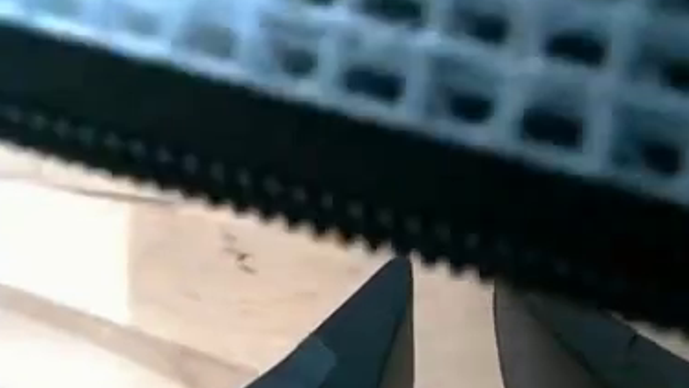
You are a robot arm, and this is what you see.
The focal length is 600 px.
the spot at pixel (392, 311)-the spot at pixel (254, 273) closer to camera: The spot at pixel (392, 311).
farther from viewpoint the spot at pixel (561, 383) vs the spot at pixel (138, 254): The spot at pixel (138, 254).
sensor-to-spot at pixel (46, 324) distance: 9.7in.
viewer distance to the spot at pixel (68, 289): 9.3in.
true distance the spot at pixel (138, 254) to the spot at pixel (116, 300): 0.8in.
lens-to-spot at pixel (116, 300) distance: 8.8in.
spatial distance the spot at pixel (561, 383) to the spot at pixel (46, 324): 9.0in.
